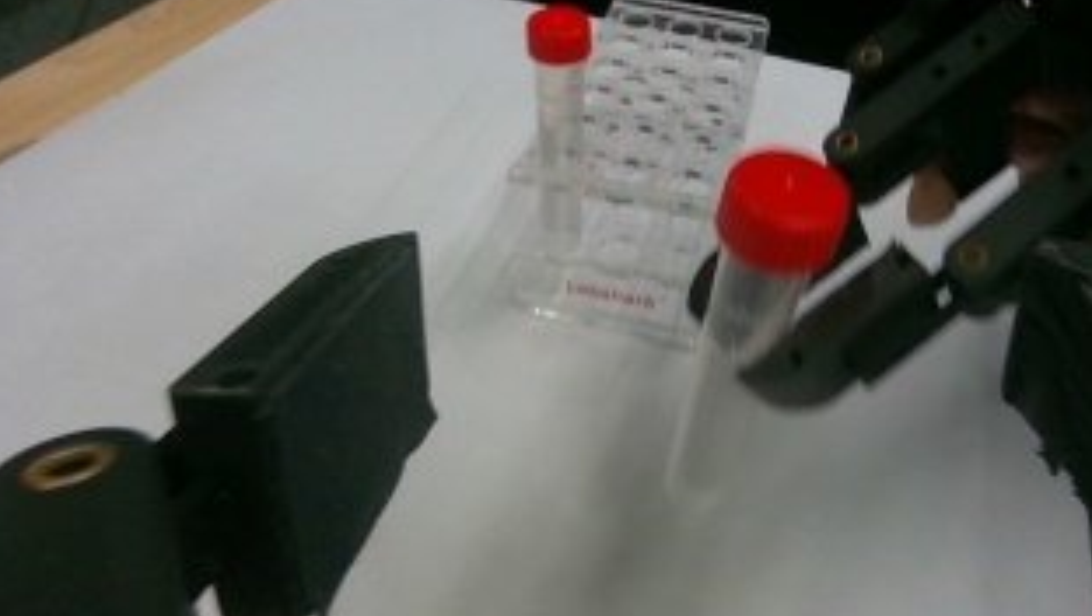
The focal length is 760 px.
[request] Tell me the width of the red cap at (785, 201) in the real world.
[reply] roughly 2.1 cm
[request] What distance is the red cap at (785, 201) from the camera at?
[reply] Its depth is about 12.4 cm.
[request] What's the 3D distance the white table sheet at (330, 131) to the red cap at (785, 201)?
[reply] Just about 34.3 cm.
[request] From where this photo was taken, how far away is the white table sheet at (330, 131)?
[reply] 40.4 cm or so.
